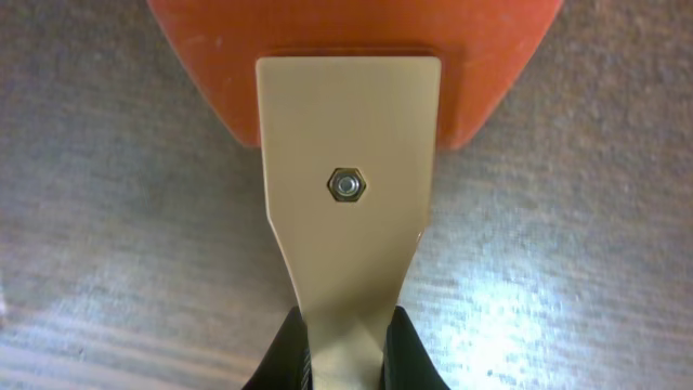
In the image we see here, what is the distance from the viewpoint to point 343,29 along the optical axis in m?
0.06

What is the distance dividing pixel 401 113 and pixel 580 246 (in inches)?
2.51

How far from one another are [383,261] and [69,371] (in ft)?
0.41

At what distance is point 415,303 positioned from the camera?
100 mm

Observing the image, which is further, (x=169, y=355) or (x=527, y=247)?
(x=169, y=355)

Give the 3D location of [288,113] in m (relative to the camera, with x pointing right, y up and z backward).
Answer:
(-0.010, 0.015, -0.065)

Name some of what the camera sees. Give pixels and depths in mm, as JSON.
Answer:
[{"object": "hex nut", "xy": [347, 184], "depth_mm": 69}]

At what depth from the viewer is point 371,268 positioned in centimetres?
7.5

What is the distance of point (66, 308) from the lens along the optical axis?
0.372 feet

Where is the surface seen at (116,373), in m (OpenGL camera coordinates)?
(-0.079, -0.062, -0.121)

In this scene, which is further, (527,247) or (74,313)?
(74,313)

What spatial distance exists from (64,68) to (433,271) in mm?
111

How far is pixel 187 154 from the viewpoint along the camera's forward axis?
95 mm

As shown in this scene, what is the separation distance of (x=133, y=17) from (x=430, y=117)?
0.250 feet

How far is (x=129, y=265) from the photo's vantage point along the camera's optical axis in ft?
0.35

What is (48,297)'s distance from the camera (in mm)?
113

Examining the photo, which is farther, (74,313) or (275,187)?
(74,313)

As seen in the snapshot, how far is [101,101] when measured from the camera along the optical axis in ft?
0.30
